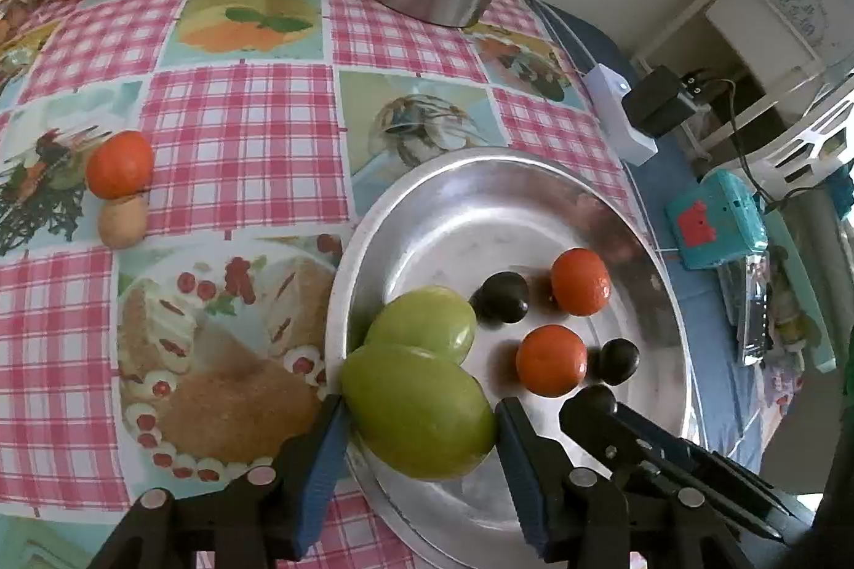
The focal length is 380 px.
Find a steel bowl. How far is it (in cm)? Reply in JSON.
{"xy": [474, 214], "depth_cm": 21.0}
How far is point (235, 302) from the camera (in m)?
0.155
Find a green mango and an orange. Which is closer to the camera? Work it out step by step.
Green mango: at (419, 411), depth ≈ 10.3 cm
Orange: at (552, 355), depth ≈ 17.2 cm
Compare the depths: 10.3 < 17.2
Closer to the camera: green mango
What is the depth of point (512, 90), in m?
0.269
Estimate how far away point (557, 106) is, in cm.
28.8
